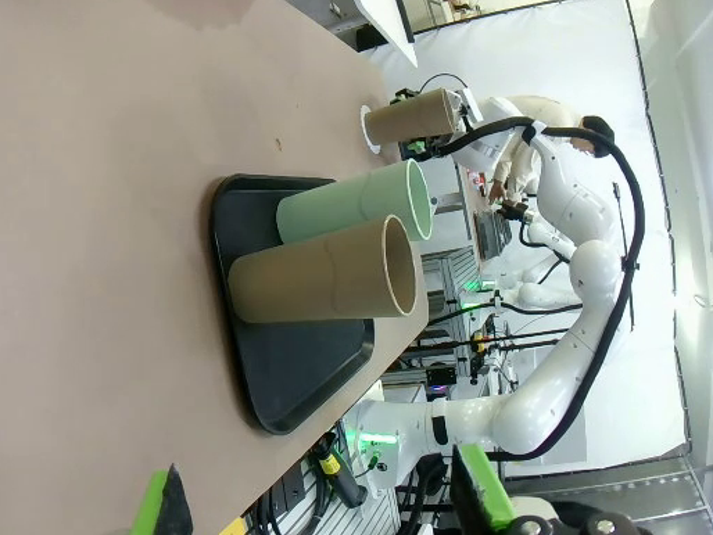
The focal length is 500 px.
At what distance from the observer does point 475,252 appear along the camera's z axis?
6.907 ft

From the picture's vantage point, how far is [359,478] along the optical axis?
940 mm

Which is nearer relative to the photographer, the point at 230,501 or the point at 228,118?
the point at 230,501

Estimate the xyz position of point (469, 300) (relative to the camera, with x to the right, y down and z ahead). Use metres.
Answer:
(0.554, 0.156, 2.420)

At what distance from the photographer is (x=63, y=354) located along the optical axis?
10.79 inches

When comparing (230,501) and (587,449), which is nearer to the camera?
(230,501)

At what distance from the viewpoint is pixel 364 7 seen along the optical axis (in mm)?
1032

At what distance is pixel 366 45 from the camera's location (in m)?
2.829

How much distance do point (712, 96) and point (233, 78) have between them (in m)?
3.491

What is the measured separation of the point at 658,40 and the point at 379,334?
12.401 ft

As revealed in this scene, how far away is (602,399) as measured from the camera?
10.335ft

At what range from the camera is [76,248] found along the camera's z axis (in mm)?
297

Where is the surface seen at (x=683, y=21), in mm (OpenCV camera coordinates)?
(2386, -1780, 2791)

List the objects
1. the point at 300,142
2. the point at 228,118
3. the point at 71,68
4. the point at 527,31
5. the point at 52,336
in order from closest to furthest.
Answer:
the point at 52,336 → the point at 71,68 → the point at 228,118 → the point at 300,142 → the point at 527,31

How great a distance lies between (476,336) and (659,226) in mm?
1732

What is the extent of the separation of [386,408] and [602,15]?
241.1 centimetres

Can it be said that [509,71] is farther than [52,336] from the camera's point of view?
Yes

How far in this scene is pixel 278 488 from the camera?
27.26 inches

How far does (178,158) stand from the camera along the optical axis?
0.411 m

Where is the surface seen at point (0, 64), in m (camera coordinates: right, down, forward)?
(-0.222, -0.132, 0.244)

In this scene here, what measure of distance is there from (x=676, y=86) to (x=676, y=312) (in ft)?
5.505

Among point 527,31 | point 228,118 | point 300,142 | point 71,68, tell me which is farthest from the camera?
point 527,31
